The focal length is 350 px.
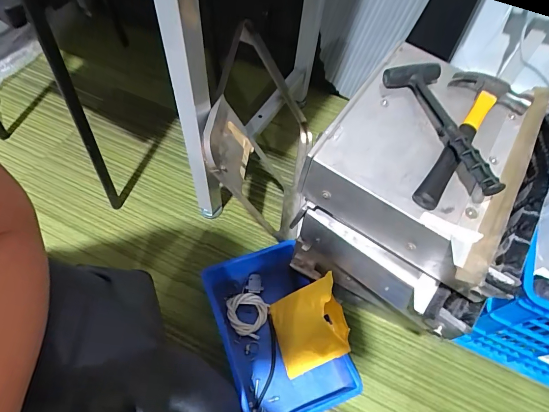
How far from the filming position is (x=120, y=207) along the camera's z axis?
0.875 m

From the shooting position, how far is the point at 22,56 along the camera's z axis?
117.8 centimetres

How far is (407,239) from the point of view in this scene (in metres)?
0.425

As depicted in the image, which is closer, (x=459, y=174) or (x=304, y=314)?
(x=459, y=174)

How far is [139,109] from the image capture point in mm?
1142

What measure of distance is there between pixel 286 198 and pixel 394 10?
540 millimetres

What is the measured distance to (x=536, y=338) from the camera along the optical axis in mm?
584

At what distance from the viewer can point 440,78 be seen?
0.485m

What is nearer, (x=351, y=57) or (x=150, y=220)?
(x=150, y=220)

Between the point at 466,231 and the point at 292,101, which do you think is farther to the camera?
the point at 292,101

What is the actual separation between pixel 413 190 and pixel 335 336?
0.976 feet

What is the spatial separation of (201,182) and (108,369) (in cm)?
55.2

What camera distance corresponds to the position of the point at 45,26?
529mm

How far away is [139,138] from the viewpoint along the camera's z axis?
1.008 m

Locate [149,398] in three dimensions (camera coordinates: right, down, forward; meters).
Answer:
(-0.106, 0.163, 0.300)

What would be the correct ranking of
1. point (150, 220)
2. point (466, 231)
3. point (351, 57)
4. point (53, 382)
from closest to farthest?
point (53, 382)
point (466, 231)
point (150, 220)
point (351, 57)

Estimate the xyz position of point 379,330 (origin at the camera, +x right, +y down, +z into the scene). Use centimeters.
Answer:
(21.6, 25.6, 72.7)

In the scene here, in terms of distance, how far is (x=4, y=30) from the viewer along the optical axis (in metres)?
1.207

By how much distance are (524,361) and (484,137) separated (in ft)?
1.605

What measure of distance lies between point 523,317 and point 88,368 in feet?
1.981

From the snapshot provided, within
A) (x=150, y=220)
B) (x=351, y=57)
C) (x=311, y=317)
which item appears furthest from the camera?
(x=351, y=57)

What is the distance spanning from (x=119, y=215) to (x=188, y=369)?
1.993 ft

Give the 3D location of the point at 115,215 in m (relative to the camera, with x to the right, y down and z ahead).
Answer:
(-0.384, 0.023, 0.857)
